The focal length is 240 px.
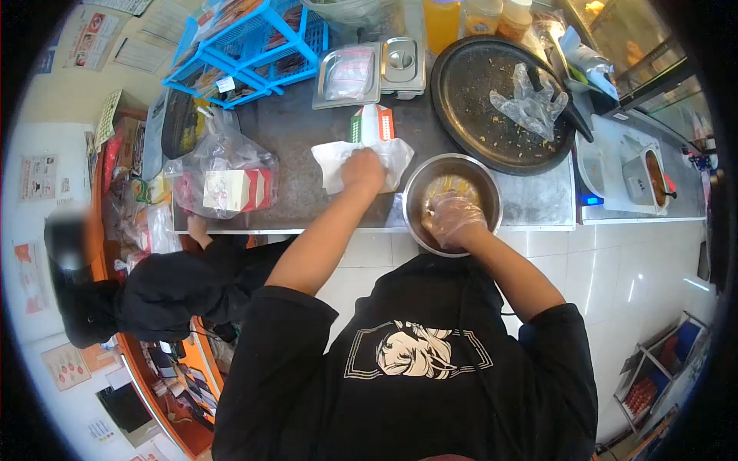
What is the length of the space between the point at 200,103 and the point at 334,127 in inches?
26.02

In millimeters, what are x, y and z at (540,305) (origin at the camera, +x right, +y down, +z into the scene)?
(295, 127, 299)

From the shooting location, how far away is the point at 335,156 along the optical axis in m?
0.530

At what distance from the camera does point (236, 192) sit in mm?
552

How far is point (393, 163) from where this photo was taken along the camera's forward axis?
53.4 centimetres

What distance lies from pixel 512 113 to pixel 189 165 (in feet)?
2.675

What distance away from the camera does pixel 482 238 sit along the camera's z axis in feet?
1.255

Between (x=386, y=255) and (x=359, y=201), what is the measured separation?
40.18 inches

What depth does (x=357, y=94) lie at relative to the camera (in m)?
0.454

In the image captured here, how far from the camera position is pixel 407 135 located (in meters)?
0.542

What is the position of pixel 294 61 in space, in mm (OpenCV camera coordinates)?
(-206, -497, 556)

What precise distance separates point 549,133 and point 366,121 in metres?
0.449

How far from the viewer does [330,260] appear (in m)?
0.364

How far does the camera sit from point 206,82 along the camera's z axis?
46.6cm

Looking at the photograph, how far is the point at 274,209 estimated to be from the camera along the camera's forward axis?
0.661 meters

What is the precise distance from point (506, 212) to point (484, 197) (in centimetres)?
8.8

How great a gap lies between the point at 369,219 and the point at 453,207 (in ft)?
0.710

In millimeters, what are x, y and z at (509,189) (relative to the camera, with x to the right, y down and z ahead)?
(352, -96, 493)
